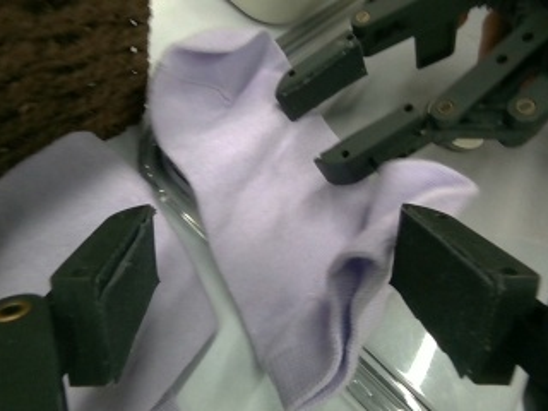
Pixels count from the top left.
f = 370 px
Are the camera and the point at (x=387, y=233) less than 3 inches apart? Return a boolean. False
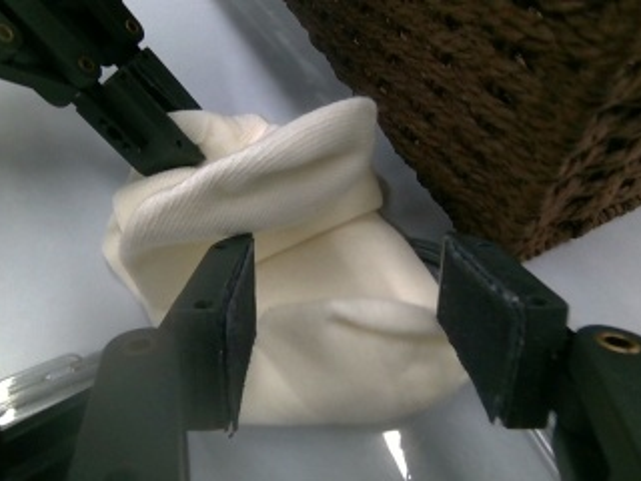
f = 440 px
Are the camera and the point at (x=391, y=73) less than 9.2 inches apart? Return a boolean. True
